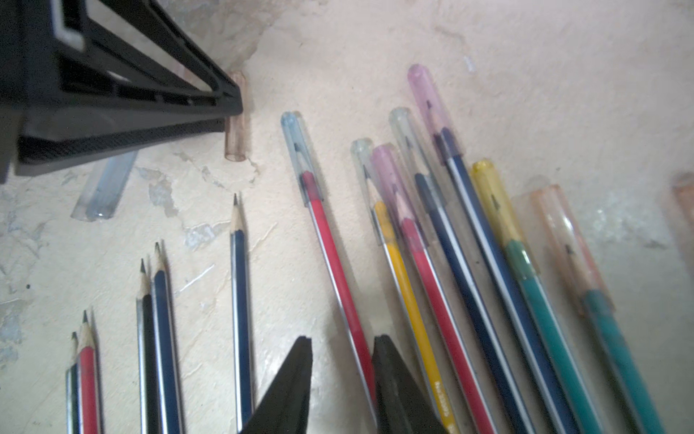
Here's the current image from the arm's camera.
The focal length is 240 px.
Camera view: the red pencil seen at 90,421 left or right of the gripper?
left
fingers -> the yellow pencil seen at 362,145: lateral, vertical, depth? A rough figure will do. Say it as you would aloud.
one centimetre to the right, six centimetres up, six centimetres forward
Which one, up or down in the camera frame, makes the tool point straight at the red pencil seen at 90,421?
down
